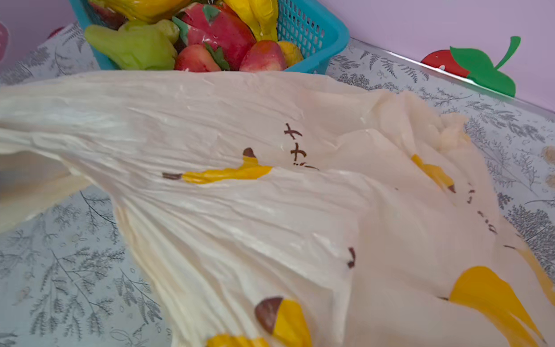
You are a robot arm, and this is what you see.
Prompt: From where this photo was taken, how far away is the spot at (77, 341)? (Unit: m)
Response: ~0.317 metres

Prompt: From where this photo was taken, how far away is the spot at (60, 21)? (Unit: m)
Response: ~0.650 metres

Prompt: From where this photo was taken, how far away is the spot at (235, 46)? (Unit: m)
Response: ~0.415 metres

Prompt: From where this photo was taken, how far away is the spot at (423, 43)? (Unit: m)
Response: ~0.465 metres

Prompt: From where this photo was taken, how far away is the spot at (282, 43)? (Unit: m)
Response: ~0.406 metres

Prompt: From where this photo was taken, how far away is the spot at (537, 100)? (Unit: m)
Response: ~0.413 metres

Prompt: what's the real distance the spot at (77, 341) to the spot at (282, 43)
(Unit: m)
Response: ~0.390 metres

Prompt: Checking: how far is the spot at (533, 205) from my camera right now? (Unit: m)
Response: ~0.326 metres

